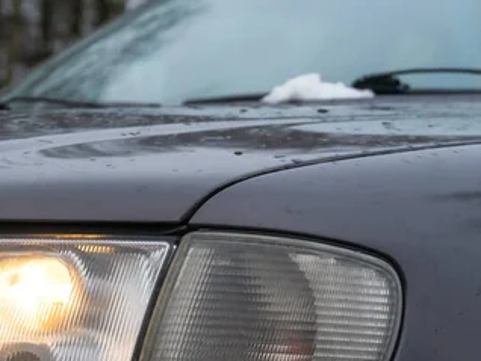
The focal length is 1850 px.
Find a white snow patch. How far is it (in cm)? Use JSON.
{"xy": [313, 91], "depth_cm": 267.9}
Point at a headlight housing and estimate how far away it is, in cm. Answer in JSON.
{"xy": [89, 331], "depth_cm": 175.0}
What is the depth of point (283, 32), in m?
2.951
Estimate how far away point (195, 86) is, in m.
2.876
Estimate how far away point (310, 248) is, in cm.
172.7
